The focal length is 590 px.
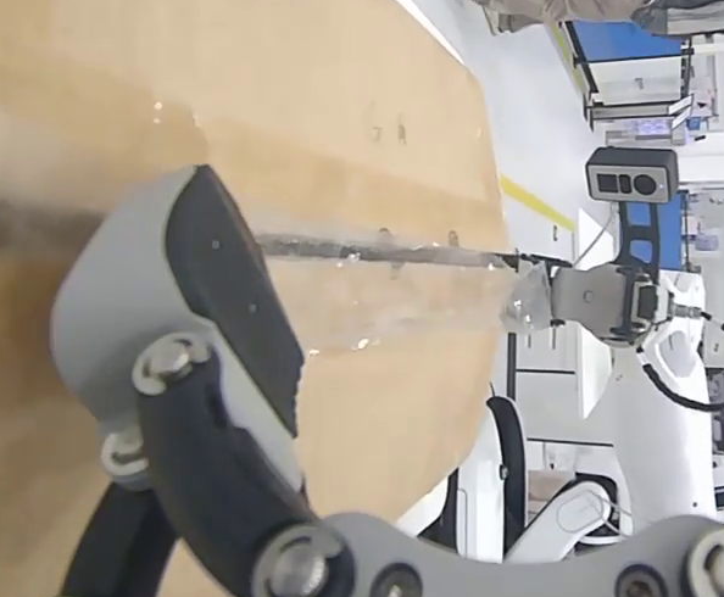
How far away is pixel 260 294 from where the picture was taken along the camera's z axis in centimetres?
10.3

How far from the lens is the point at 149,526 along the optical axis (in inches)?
3.64

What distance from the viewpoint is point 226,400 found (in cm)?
8.3

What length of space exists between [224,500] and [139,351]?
2.6 centimetres

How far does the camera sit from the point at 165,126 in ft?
0.468

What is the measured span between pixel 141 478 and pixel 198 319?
0.022 m

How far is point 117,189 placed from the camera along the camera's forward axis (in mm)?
133

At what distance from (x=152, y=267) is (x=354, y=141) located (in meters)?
0.141

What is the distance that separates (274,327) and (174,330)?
17 millimetres

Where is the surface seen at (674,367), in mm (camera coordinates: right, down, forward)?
(253, 62, 454)

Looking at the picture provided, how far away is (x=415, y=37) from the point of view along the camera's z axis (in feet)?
0.884

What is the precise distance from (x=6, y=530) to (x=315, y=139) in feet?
0.414

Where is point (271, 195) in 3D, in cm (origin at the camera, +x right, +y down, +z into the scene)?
(-2.6, -3.0, 17.7)

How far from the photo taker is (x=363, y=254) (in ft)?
0.740

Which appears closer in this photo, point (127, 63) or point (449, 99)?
point (127, 63)

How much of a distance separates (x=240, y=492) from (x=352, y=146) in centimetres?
16.1

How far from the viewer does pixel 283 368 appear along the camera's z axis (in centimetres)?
10.2

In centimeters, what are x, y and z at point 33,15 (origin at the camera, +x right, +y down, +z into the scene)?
(-6.1, -5.2, 11.6)

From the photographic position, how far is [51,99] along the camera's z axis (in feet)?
0.394
